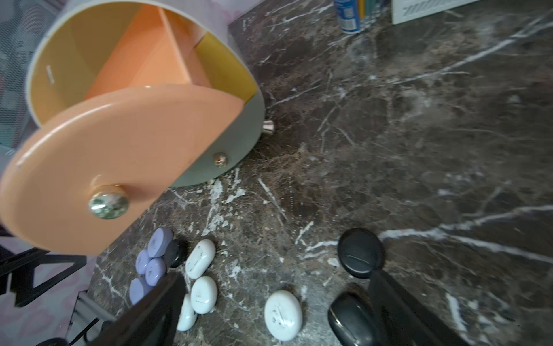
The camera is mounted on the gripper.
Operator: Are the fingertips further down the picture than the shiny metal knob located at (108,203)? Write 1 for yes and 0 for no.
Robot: 1
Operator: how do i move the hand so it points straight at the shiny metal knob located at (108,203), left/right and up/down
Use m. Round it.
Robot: 0.11 metres left and 0.01 metres up
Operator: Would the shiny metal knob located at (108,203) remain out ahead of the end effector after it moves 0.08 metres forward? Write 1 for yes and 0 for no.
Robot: 0
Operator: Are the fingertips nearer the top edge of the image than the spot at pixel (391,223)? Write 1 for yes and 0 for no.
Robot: 0
